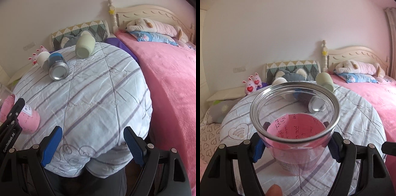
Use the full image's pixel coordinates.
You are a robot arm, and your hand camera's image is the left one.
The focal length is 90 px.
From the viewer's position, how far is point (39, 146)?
65 mm

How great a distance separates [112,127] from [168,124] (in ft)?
1.18

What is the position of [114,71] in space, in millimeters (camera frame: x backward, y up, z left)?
(-249, 73, -45)

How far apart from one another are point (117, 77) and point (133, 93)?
0.06 meters

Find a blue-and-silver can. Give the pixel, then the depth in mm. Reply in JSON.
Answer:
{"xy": [58, 67], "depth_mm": 241}

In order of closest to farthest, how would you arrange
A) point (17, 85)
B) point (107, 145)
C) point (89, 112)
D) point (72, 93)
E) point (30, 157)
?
point (30, 157) < point (107, 145) < point (89, 112) < point (72, 93) < point (17, 85)

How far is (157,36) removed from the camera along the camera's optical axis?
28.87 inches

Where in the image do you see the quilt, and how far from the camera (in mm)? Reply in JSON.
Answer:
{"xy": [94, 96], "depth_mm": 202}

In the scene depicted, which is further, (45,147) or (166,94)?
(166,94)

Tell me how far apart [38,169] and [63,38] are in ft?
3.79

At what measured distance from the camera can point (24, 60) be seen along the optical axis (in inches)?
46.11

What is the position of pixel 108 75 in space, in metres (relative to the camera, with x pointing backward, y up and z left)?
(-0.241, 0.060, -0.028)

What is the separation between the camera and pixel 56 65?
23.5 cm

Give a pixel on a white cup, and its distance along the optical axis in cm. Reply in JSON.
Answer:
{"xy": [42, 57], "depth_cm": 31.1}

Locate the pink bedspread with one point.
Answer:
(176, 90)

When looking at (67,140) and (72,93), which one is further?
(72,93)

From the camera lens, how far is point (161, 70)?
451 millimetres

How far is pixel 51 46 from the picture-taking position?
931 millimetres

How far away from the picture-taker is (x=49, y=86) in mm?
263

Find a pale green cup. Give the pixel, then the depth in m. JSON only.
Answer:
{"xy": [85, 46], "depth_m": 0.296}

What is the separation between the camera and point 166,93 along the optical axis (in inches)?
14.37

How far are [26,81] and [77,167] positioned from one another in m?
0.40
